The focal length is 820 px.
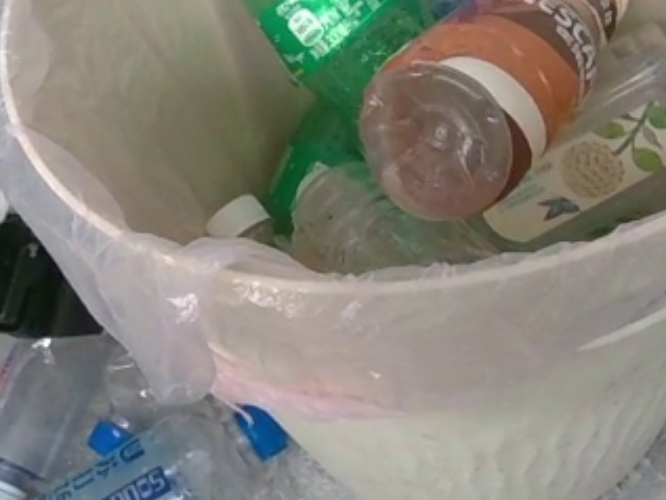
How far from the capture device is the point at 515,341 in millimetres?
182

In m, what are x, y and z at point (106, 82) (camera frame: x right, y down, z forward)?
(-0.090, -0.066, 0.317)

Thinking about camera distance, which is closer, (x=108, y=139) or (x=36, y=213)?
(x=36, y=213)

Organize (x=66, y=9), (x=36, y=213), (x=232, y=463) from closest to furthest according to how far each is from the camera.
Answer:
(x=36, y=213) < (x=66, y=9) < (x=232, y=463)

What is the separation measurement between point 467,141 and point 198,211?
169 mm

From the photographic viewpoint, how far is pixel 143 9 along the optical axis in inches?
13.25

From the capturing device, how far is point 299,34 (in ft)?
1.089

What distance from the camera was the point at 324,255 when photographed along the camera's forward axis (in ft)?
1.074

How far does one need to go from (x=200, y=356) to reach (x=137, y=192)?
156 mm

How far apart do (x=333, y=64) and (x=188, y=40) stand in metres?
0.074

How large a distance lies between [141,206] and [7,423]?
0.729ft

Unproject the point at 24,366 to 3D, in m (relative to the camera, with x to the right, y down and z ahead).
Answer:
(-0.188, 0.071, 0.479)

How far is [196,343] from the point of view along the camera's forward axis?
0.185 metres

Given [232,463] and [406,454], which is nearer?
[406,454]

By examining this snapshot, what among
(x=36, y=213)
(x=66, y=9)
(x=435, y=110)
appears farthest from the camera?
(x=66, y=9)

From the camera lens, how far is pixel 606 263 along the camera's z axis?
0.573ft

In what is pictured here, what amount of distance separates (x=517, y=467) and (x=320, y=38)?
0.594 ft

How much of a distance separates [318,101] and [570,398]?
0.757ft

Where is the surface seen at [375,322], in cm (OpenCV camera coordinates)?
(0.8, 1.5, 17.6)

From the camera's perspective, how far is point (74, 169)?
22.2 centimetres

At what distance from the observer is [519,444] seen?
11.40 inches

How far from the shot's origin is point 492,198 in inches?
10.50

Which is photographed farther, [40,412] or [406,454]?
[40,412]
